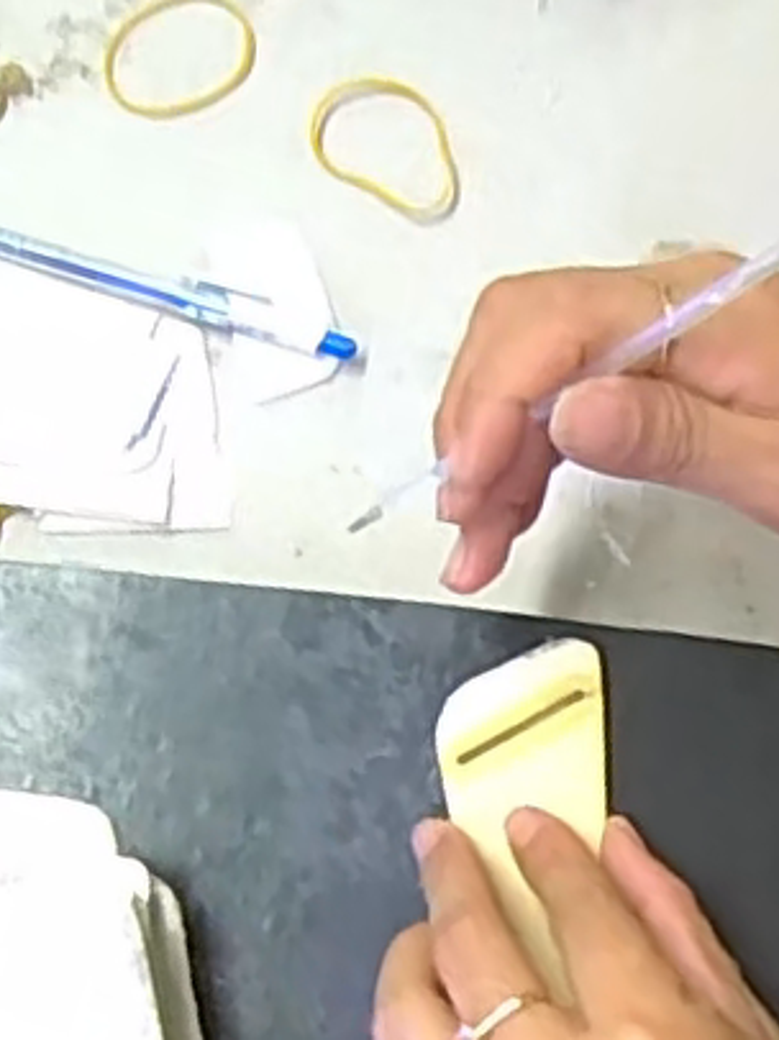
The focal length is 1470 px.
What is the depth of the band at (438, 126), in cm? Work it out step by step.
Endpoints: (310, 150), (453, 150)
Actual span ≈ 4.2 cm
Span in the image = 453 - 310 = 143 px
Depth = focal length × actual span / span in the image = 1470 × 4.2 / 143 = 43.2 cm
